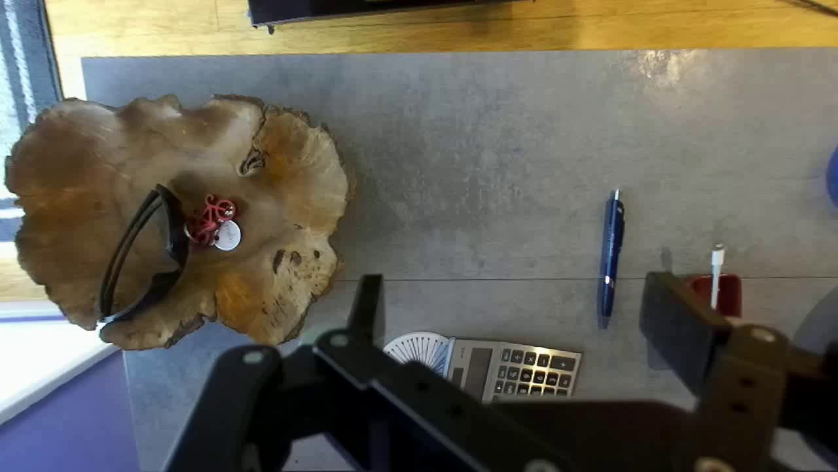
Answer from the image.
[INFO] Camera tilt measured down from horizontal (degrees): 79 deg
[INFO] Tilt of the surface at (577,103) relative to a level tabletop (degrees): 0 deg
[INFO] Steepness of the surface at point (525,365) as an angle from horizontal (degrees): 4 deg
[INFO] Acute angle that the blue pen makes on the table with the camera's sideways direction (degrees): 88 deg
